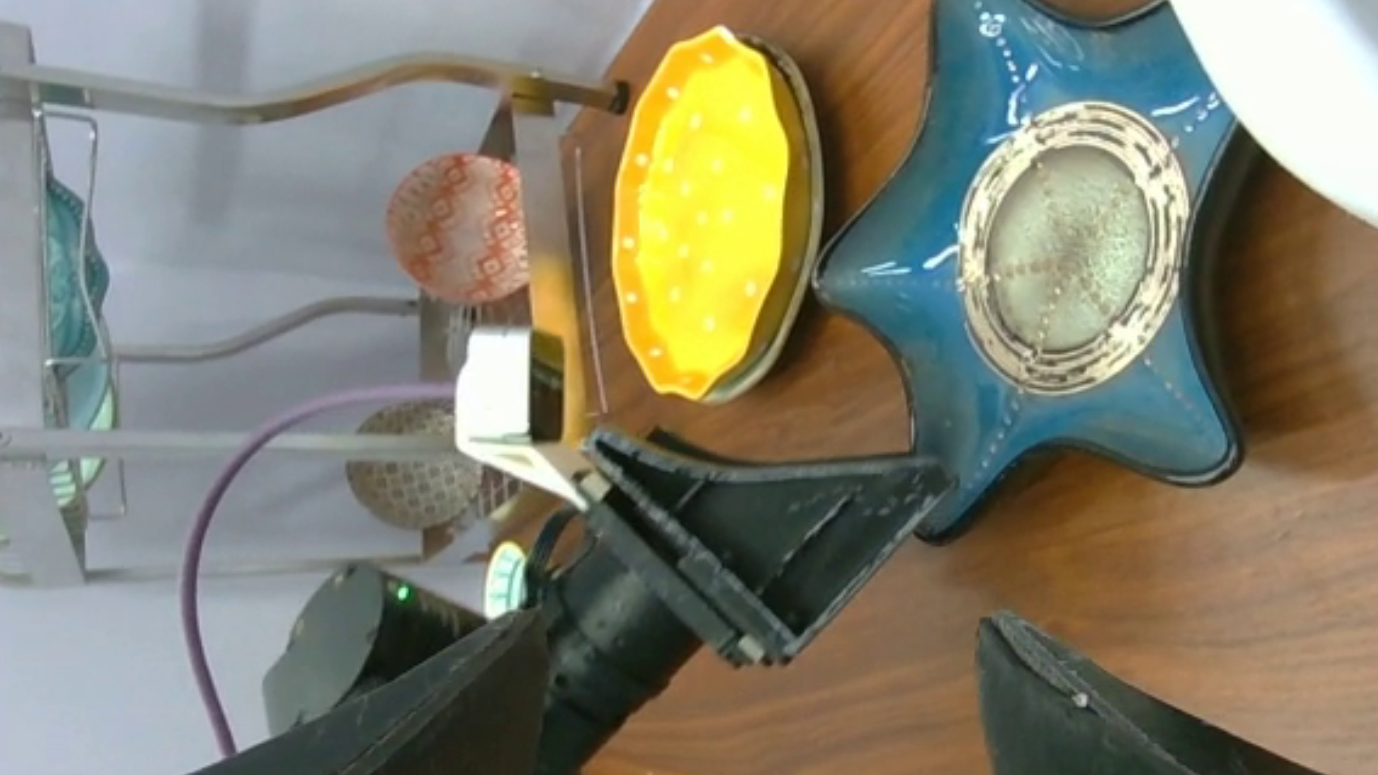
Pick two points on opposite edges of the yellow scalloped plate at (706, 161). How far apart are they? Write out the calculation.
True size ≈ 19.1 cm
Edge pixels: (683, 394), (715, 31)
Size in the image = √((715 - 683)² + (394 - 31)²) = 364 px
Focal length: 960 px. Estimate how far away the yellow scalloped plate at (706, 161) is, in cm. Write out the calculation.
Distance from the camera = focal length × true size / size in the image = 960 × 19.1 / 364 = 50.4 cm
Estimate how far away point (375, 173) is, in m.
0.810
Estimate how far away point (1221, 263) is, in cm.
31.1
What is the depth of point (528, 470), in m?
0.358
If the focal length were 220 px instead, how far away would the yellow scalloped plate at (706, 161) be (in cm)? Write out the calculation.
Distance from the camera = focal length × true size / size in the image = 220 × 19.1 / 364 = 11.5 cm
